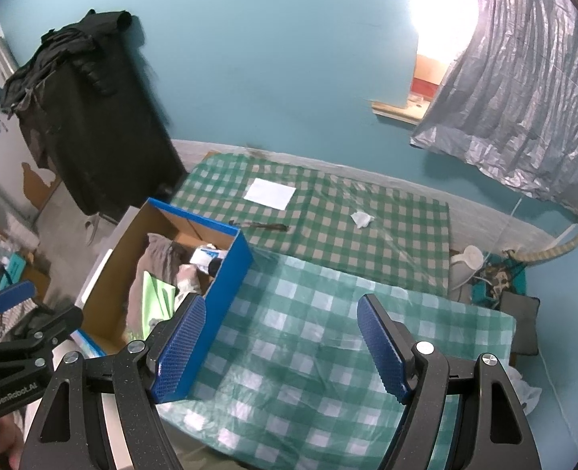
> How much distance separates the camera from the spot at (x=373, y=45), in metres?
approximately 0.507 m
> Between the green checked cloth at (x=312, y=335) and the crumpled white scrap at (x=362, y=219), which is nearer the lens?
the green checked cloth
> Depth of the spot at (x=233, y=113) from the viewer, in metres?
approximately 0.911 m
> Along the viewing direction, how far away is the spot at (x=142, y=185), in metres?
approximately 1.091 m
> Of the spot at (x=316, y=220) and the spot at (x=193, y=423), which is a longer way from the camera?
the spot at (x=316, y=220)
> Which one is deeper in the image, the spot at (x=231, y=441) or the spot at (x=339, y=185)?
the spot at (x=339, y=185)
> Work out how far the crumpled white scrap at (x=362, y=219) is from the green checked cloth at (x=312, y=335). Give it in metres.
approximately 0.586 m
